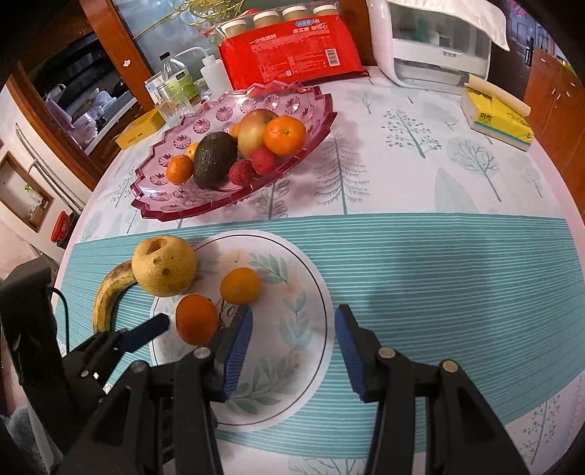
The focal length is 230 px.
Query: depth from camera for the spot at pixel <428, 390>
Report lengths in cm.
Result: ~6.0 cm
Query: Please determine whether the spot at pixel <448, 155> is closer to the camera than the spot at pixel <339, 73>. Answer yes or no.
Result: yes
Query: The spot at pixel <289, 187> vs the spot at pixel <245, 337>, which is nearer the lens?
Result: the spot at pixel <245, 337>
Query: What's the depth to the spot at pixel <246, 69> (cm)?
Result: ~33.1 cm
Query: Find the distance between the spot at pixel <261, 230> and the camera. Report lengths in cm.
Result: ~23.3 cm
